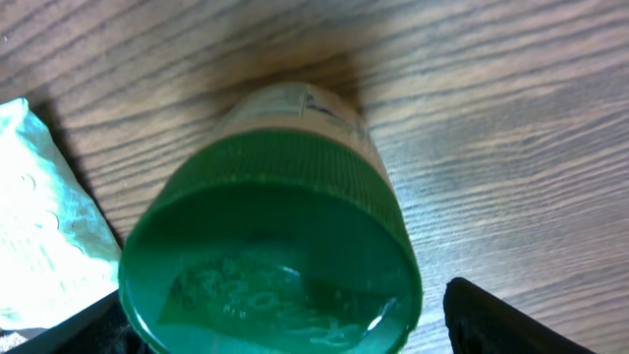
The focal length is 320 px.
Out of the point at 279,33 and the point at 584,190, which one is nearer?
the point at 279,33

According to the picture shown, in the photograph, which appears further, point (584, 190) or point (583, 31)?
point (584, 190)

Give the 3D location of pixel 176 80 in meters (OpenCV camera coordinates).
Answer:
(-0.055, -0.039, 0.130)

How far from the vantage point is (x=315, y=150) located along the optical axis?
0.066 meters

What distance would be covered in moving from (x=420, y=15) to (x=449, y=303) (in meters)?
0.100

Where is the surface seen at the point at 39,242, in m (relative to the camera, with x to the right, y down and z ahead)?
(-0.120, 0.029, 0.139)

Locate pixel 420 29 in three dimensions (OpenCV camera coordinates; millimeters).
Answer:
(41, -55, 120)

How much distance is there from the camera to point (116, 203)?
157 millimetres

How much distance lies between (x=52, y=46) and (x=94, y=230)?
0.083 metres

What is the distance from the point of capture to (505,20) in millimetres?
118

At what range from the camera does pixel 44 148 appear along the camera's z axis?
0.129 m

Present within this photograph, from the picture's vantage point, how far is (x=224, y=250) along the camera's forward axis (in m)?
0.061

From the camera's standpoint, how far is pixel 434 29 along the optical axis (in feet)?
0.393

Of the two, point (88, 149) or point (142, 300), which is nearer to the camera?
point (142, 300)

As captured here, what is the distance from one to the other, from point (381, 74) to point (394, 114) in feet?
0.059

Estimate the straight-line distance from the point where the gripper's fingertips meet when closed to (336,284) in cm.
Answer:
3.4

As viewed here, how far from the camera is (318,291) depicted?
65 millimetres

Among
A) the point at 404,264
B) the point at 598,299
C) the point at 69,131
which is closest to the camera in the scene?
the point at 404,264

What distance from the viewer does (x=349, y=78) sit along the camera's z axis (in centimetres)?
12.8

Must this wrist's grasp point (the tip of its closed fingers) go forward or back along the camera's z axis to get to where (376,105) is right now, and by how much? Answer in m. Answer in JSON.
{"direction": "forward", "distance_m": 0.038}

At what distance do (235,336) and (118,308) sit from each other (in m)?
0.028

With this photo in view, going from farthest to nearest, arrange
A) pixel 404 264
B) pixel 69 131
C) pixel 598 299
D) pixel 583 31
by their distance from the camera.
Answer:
pixel 598 299, pixel 69 131, pixel 583 31, pixel 404 264

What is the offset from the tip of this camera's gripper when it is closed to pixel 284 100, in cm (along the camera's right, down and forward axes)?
(-0.8, -5.8, 0.3)

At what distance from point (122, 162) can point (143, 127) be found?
0.073 feet

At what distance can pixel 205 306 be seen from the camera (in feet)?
0.223

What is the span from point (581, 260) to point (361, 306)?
168 mm

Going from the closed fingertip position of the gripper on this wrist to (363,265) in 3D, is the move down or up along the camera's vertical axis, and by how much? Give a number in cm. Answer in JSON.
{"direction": "up", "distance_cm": 1.7}
